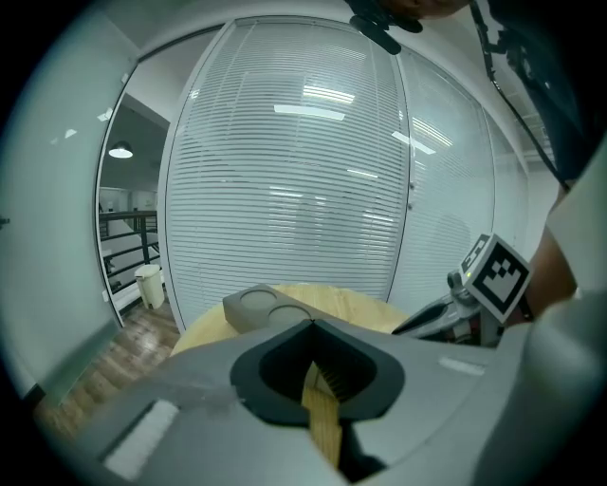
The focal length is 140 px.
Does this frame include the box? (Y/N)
Y.

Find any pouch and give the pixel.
No pouch visible.

